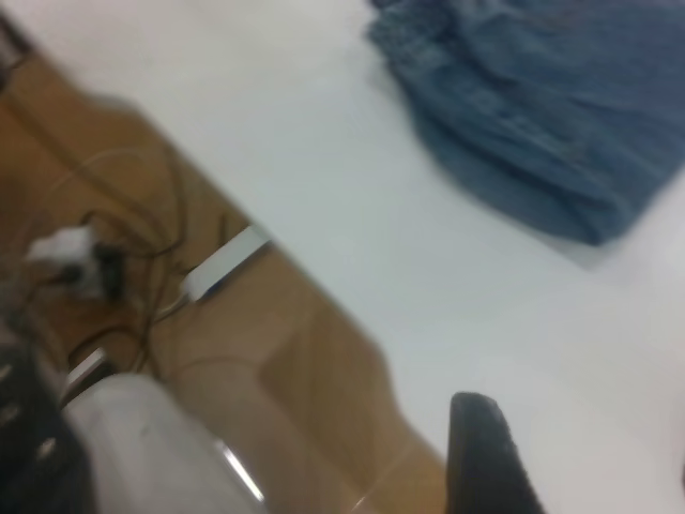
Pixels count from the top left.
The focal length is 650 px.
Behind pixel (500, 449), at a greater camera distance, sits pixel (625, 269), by 32.1 cm.
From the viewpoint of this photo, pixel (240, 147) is 50.8 cm away.
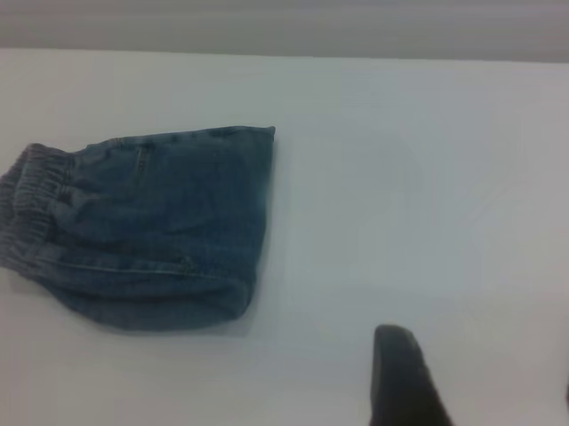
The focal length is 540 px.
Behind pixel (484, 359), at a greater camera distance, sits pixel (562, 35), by 23.2 cm.
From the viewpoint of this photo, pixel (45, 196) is 53.6 cm away.
